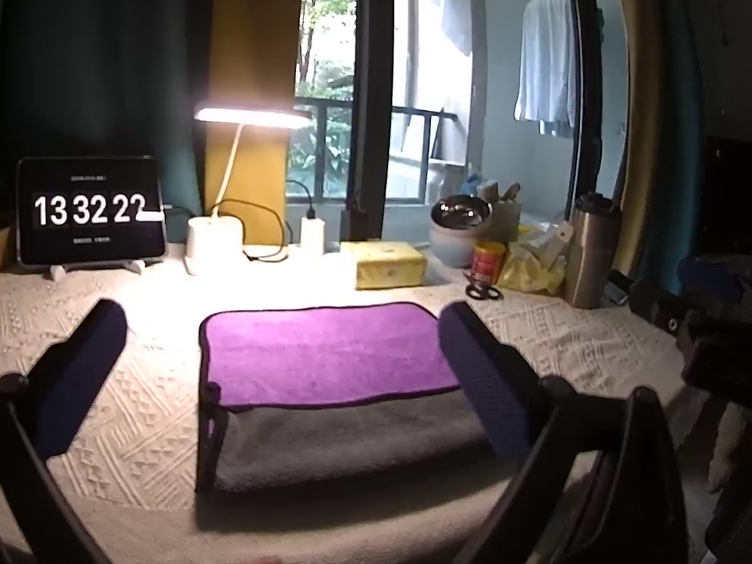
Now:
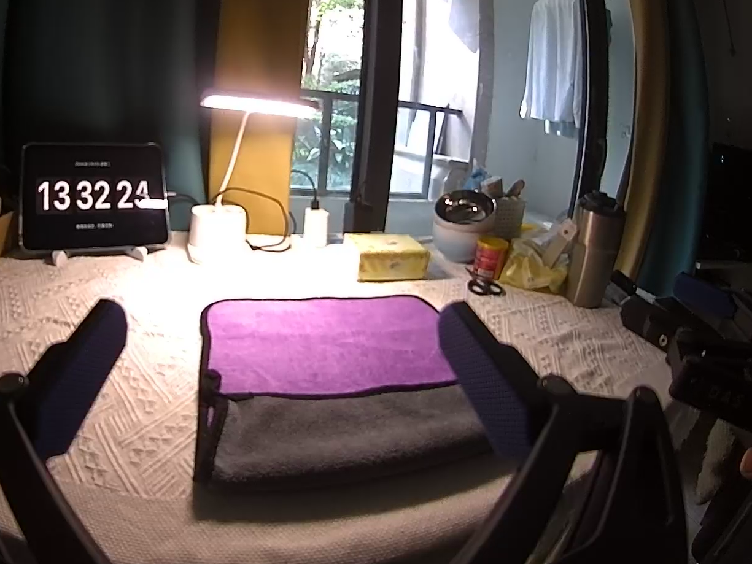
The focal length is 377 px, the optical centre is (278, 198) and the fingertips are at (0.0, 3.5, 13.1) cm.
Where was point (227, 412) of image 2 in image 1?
[227, 424]
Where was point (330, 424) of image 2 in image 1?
[329, 433]
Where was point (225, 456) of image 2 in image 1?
[226, 467]
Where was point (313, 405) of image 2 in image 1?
[312, 415]
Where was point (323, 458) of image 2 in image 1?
[322, 467]
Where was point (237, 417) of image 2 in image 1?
[237, 428]
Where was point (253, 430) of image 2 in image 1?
[253, 440]
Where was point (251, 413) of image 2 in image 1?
[251, 424]
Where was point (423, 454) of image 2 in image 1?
[423, 461]
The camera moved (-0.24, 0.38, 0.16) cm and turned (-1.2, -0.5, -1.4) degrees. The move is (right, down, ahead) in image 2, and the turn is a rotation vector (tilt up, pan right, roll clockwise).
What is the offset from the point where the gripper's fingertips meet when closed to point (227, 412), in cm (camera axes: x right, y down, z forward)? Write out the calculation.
Same point in image 1: (227, 424)
Lens distortion: too large to triangulate
Estimated depth ≈ 25.0 cm
Right of the camera ≈ -3.9 cm
Down from the camera ≈ 16.2 cm
From the fingertips = (right, down, depth) − fingertips = (-3.9, 16.2, 25.0) − (0.0, 3.5, 13.1) = (-3.9, 12.7, 11.9) cm
If I closed now, would that point be between the fingertips? no
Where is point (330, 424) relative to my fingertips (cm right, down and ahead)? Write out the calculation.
Same point in image 1: (329, 433)
Lens distortion: too large to triangulate
Estimated depth ≈ 25.3 cm
Right of the camera ≈ 4.0 cm
Down from the camera ≈ 17.6 cm
From the fingertips = (right, down, depth) − fingertips = (4.0, 17.6, 25.3) − (0.0, 3.5, 13.1) = (4.0, 14.1, 12.2) cm
If I closed now, would that point be between the fingertips? no
